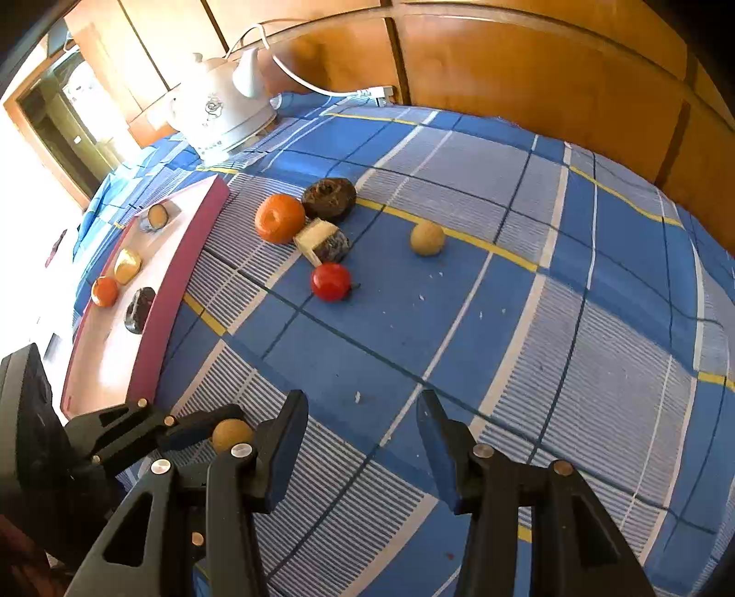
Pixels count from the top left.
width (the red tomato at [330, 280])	2.6 cm
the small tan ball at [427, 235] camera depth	18.1 cm
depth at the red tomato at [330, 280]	17.6 cm
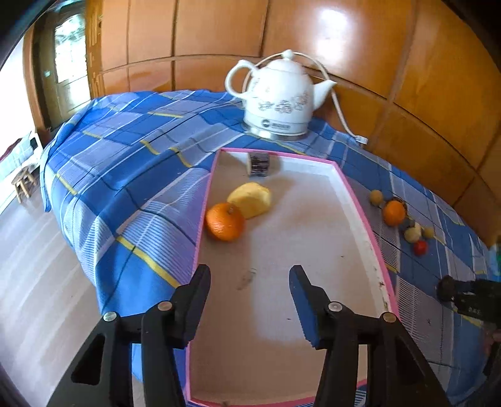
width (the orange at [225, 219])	3.4 cm
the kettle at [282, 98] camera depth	31.0 cm
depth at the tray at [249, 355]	12.8 cm
